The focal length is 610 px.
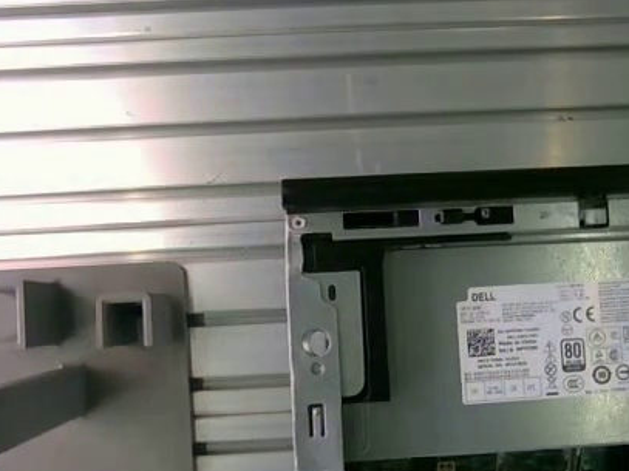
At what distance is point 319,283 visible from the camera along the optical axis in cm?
21.0

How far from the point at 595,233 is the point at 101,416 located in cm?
29.8

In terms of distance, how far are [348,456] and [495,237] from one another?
95 mm

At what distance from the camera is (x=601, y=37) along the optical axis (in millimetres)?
395

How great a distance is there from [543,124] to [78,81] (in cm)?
29.6

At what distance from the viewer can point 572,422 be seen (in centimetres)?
21.7

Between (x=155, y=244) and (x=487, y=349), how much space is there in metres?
0.235

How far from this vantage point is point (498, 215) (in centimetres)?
21.4

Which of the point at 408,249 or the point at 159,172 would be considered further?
the point at 159,172

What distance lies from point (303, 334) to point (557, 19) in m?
0.303

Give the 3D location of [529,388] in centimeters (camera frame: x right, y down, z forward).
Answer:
(7.9, 5.6, 21.8)

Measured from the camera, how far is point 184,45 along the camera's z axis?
0.399 metres

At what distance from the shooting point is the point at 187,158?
39.1cm

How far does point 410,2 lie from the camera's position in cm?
40.0

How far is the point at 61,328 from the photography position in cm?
37.6

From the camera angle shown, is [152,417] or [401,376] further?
[152,417]

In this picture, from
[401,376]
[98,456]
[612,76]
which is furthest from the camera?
[612,76]

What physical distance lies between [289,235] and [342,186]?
2.5 centimetres

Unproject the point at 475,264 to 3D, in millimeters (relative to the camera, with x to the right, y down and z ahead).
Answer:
(59, 11, 222)

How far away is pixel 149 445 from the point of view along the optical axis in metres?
0.367

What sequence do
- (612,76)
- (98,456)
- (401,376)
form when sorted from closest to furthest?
(401,376)
(98,456)
(612,76)

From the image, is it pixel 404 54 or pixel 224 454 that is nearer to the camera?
pixel 224 454

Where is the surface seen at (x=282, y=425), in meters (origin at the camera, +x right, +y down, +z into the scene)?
(-0.020, 0.118, 0.373)
